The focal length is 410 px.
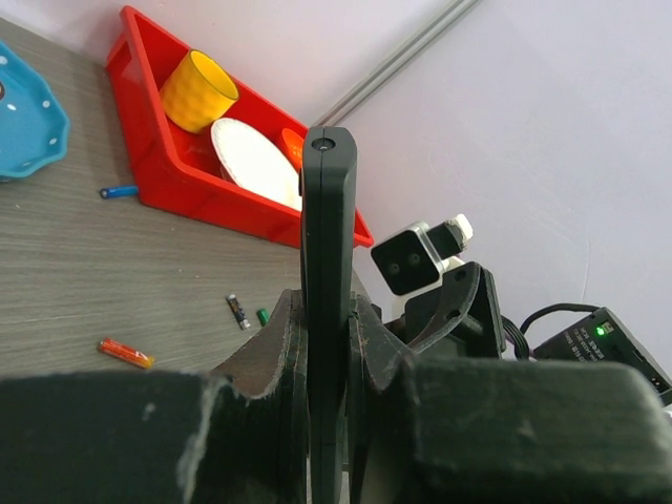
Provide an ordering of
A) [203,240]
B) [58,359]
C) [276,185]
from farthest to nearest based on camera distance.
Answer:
[276,185] > [203,240] > [58,359]

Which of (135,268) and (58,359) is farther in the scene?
(135,268)

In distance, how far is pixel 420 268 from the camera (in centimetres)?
28.6

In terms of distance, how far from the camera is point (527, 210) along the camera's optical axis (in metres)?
0.722

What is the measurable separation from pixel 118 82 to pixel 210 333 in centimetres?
34.3

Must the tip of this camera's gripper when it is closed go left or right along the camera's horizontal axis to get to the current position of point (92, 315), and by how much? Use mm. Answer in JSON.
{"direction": "left", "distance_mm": 195}

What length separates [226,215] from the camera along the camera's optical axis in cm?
51.6

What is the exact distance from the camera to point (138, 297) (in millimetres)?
376

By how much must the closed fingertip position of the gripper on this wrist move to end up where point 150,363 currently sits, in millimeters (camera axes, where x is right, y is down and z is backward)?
(-150, 72, -188)

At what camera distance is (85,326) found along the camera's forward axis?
0.321m

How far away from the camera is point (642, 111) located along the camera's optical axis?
653 mm

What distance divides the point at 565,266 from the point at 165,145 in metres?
0.634

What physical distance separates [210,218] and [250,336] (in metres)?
0.156

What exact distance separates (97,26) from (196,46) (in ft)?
0.449

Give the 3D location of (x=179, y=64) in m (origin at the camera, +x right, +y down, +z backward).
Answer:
(-0.231, -0.277, -0.597)

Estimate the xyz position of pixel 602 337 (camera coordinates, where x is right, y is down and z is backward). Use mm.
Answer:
(153, 48, -236)

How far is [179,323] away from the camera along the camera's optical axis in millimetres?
396

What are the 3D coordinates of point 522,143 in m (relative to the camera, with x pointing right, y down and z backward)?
(0.333, -0.199, -0.735)

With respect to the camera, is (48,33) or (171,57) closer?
(48,33)

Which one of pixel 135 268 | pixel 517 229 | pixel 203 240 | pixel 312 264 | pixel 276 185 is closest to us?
pixel 312 264

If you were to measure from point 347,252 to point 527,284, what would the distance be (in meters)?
0.692

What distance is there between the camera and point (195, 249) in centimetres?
47.7

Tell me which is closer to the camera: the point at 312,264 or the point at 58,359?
the point at 312,264

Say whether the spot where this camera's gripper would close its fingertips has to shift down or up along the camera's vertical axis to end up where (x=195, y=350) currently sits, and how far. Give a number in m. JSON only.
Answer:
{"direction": "down", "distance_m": 0.074}

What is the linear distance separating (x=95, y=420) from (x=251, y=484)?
28mm

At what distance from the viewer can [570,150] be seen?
69.8 cm

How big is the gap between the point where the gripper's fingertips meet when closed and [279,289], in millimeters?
430
